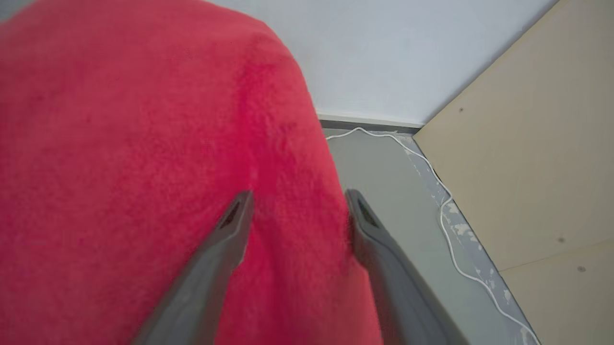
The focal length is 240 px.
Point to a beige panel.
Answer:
(527, 167)

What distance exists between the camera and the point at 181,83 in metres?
0.141

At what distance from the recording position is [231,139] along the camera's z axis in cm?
13.6

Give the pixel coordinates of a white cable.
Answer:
(441,220)

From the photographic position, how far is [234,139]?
136mm

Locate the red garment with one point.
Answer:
[120, 144]
